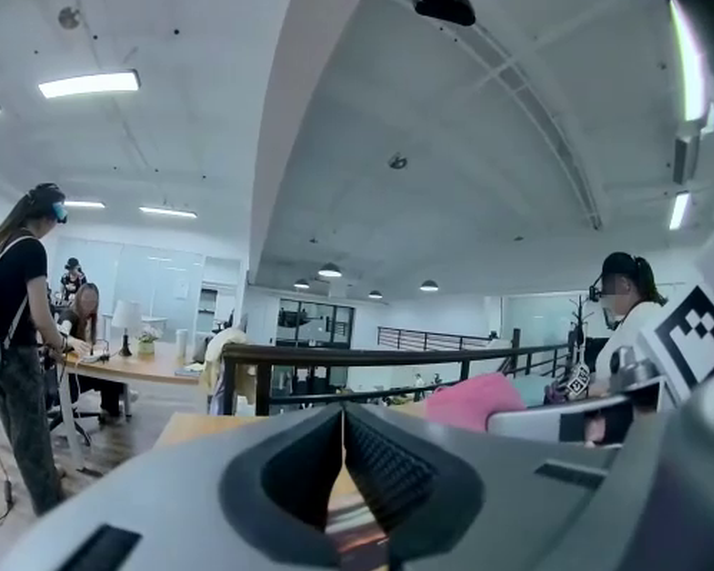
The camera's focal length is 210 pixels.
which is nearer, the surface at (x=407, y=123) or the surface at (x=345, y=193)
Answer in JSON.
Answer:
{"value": "surface at (x=407, y=123)"}
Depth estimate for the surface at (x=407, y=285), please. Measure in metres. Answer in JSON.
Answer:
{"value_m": 6.28}
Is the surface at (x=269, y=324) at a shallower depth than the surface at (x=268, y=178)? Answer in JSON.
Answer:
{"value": false}
